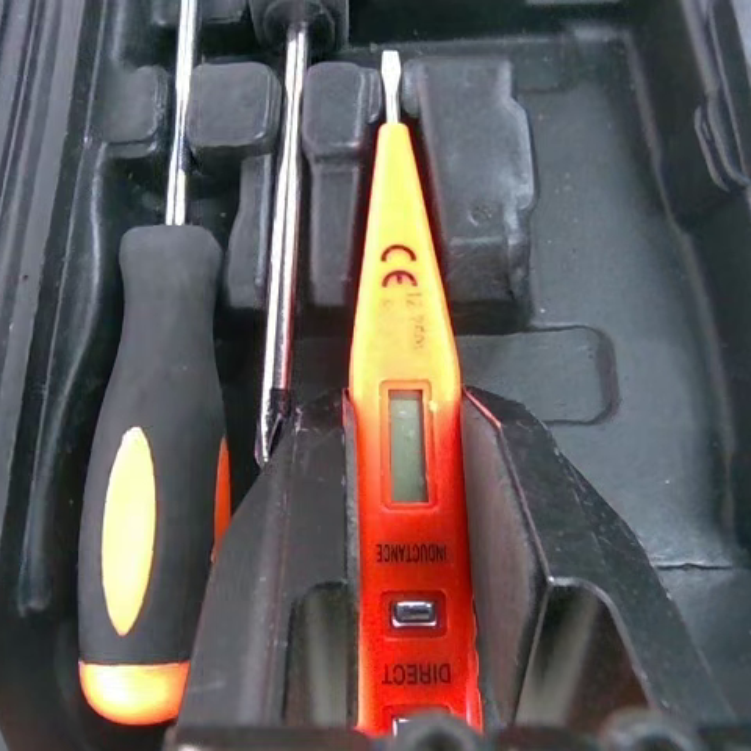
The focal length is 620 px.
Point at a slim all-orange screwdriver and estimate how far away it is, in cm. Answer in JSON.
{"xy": [396, 456], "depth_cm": 8.7}
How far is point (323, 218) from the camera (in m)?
0.11
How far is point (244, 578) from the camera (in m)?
0.06
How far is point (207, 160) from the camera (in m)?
0.11
